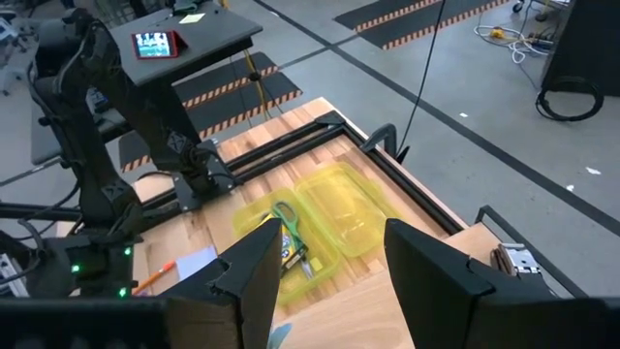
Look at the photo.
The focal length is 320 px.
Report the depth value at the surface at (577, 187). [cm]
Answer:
157.2 cm.
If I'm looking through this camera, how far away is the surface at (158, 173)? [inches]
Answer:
32.1 in.
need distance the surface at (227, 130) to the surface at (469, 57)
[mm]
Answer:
2006 mm.
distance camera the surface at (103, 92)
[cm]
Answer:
47.9 cm.
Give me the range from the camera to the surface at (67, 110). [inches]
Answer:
15.9 in.
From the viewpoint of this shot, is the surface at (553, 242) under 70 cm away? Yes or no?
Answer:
No.
